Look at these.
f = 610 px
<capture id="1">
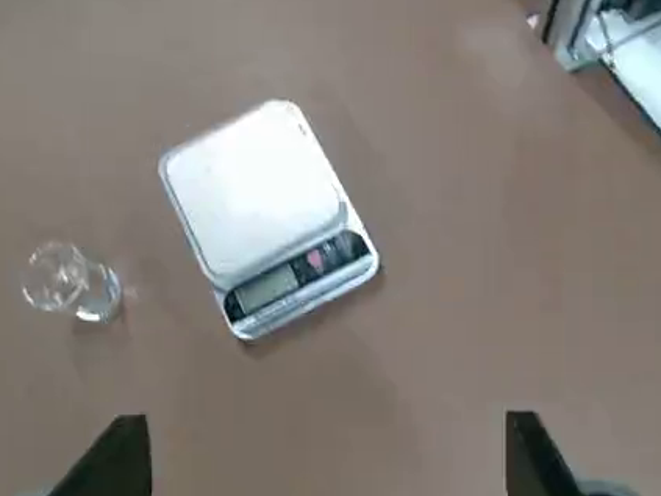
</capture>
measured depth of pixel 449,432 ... 20.2 in
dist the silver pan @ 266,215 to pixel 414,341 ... 6.9 in
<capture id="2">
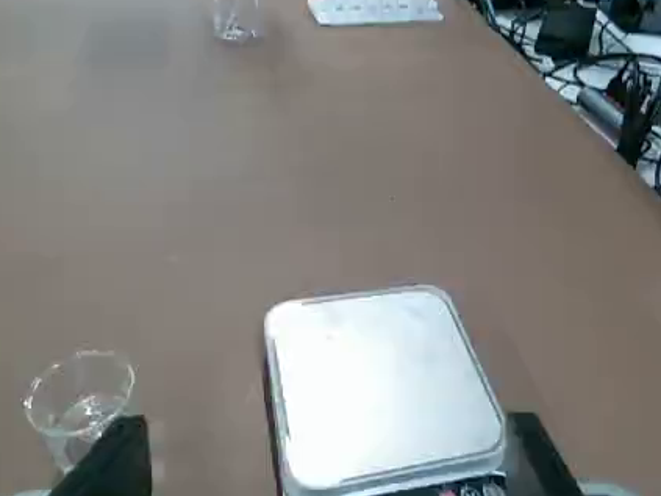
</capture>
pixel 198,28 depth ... 36.9 in
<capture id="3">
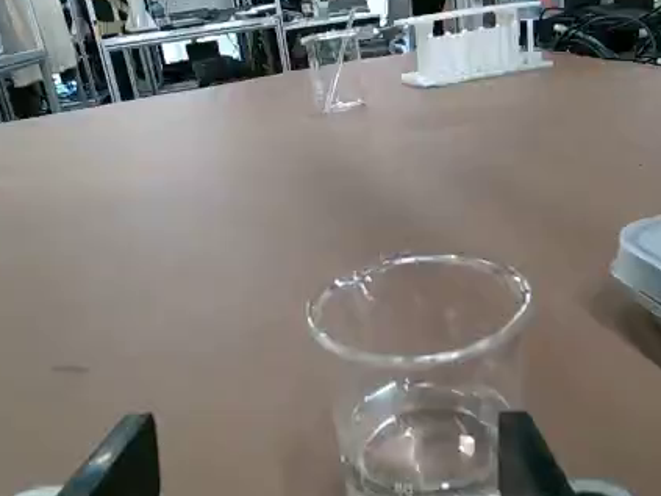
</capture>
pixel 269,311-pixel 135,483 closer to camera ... pixel 135,483
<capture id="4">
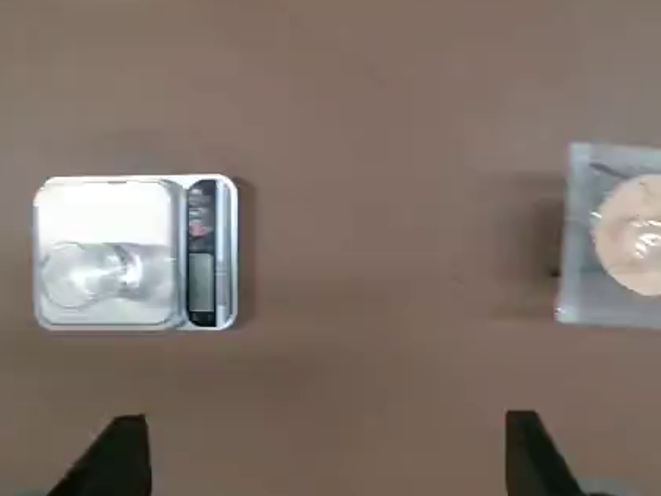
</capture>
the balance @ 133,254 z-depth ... 22.9 in
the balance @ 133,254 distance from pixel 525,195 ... 14.5 in
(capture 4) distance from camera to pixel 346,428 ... 23.0 in
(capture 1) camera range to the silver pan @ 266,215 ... 22.0 in
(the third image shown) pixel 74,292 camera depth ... 14.8 in
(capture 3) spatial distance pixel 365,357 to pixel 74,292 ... 10.9 in
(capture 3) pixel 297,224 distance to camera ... 16.7 in
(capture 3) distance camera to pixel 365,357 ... 6.1 in
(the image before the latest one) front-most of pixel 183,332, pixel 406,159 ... pixel 183,332
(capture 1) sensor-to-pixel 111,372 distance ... 22.6 in
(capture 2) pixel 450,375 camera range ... 16.3 in
